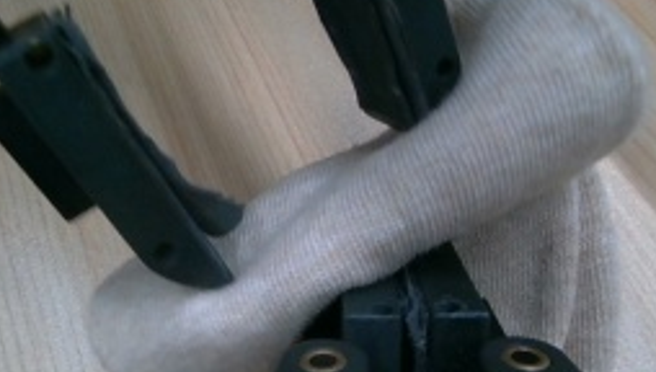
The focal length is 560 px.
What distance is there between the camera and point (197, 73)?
0.479 ft

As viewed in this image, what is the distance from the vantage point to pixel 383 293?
0.229ft

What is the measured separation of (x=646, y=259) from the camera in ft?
0.391

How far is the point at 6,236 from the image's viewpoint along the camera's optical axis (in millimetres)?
126

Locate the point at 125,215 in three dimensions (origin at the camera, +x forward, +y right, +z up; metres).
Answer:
(0.067, -0.024, -0.004)

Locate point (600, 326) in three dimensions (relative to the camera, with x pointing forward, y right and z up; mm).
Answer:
(99, 50, -26)

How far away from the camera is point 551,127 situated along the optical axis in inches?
2.77

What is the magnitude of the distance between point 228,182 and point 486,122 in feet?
0.239

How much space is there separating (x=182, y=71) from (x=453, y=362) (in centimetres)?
11.0

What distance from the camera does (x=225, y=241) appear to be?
3.11 inches

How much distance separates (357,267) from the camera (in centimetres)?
7.0

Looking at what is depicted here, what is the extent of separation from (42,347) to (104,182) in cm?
6.7

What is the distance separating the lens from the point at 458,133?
0.241ft

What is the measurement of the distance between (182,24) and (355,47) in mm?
81

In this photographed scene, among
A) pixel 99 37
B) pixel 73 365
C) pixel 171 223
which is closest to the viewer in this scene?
pixel 171 223

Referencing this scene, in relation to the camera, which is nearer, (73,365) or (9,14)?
(73,365)

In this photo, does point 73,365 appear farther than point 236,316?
Yes

